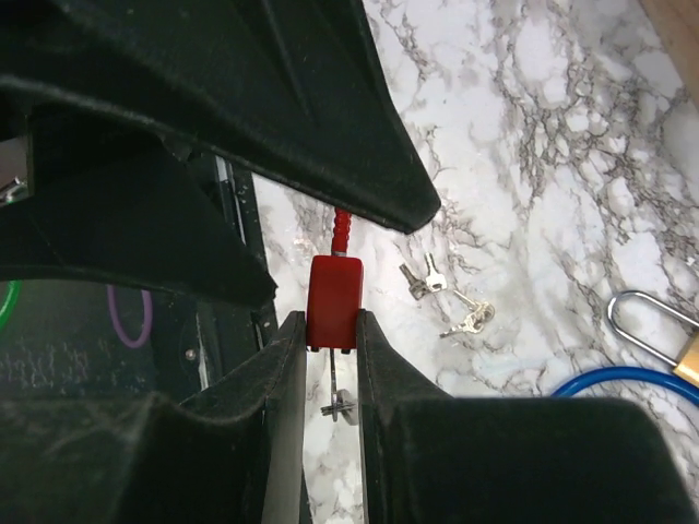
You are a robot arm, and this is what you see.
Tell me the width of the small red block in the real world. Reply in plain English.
The small red block: about 0.7 inches.
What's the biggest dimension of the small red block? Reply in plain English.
Somewhere around 1.2 inches.
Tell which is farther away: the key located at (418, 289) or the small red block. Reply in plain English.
Farther: the key
